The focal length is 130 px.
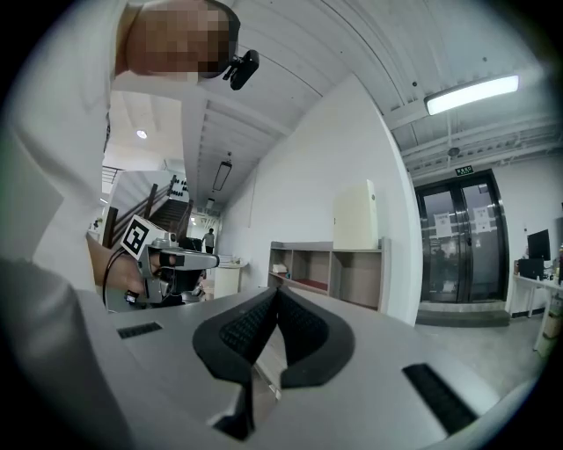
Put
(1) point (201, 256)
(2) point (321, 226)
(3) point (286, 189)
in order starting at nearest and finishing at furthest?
(1) point (201, 256) < (2) point (321, 226) < (3) point (286, 189)

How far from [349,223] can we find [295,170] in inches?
36.22

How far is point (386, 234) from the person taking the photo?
1.786ft

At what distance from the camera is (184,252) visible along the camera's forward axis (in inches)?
8.04

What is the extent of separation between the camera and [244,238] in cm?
224.1

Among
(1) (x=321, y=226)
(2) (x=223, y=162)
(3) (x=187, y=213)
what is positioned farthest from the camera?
(3) (x=187, y=213)

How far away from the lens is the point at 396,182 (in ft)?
1.75

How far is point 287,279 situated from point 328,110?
157.2 centimetres

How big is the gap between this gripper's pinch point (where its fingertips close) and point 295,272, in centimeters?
83.6

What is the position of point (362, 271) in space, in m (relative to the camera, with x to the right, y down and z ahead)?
(0.421, 0.253, 0.605)

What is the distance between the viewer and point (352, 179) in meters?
0.76

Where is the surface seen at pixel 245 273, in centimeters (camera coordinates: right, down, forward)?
(-54.8, 78.5, 192.3)

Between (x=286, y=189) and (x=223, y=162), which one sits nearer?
(x=286, y=189)

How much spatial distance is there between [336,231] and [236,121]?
2015 millimetres

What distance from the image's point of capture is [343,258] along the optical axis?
69.5 centimetres

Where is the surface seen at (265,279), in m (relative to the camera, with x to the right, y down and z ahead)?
(-0.184, 0.633, 1.413)

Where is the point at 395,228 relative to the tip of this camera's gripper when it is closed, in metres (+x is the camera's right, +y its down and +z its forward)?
(0.543, -0.023, 0.408)

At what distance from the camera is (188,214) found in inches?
158.69

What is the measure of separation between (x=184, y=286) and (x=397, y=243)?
0.79 m

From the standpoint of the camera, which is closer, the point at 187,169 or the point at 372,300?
the point at 372,300

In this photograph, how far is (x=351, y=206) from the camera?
62.5 centimetres

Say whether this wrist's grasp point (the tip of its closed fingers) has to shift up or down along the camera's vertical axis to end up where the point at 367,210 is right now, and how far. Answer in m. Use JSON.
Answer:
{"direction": "up", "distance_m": 0.107}

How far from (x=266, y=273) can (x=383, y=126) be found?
1.66 meters

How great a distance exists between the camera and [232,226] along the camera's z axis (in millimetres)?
3214

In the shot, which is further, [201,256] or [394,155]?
[394,155]

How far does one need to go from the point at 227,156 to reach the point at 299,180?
1903mm

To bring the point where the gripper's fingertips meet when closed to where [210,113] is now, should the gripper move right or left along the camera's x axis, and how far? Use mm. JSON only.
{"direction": "left", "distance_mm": 996}
